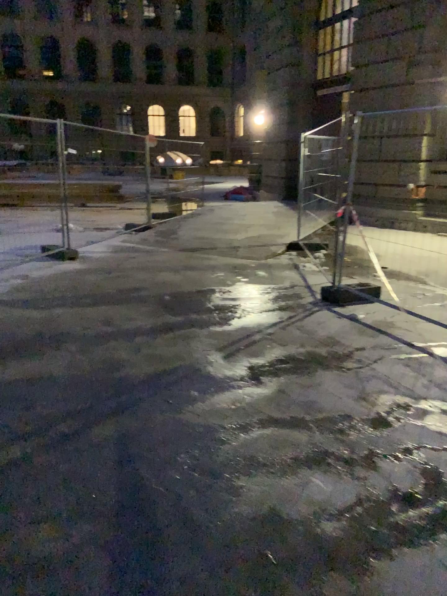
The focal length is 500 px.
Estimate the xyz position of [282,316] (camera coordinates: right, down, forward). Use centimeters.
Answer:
(57, 24, 478)

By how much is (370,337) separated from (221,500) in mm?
2487

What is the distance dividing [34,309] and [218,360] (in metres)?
2.10

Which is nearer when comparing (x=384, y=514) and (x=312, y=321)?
(x=384, y=514)

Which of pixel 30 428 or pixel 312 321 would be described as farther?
pixel 312 321

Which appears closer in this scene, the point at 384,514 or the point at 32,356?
the point at 384,514

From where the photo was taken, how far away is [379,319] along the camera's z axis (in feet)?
15.7

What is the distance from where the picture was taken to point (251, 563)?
1.87m

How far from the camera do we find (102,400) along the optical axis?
3100 mm

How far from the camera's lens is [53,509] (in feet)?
6.97

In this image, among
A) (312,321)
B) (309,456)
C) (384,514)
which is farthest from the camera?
(312,321)

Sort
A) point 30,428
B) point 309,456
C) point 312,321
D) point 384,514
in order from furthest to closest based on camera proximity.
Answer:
1. point 312,321
2. point 30,428
3. point 309,456
4. point 384,514

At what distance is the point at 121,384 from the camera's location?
10.9ft

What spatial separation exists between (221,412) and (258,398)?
0.31m

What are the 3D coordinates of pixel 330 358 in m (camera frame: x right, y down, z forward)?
(0.84, 0.52, 3.83)

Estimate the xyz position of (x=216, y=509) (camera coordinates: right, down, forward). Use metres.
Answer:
(-0.03, 0.95, 2.15)

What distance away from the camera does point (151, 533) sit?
200 cm

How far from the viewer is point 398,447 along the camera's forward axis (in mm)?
2670

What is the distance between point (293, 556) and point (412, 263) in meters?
3.23

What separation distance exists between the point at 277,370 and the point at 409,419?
99 centimetres

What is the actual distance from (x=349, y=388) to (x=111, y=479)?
5.63 feet

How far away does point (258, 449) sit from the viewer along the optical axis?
262 centimetres

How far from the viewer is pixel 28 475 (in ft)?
7.71
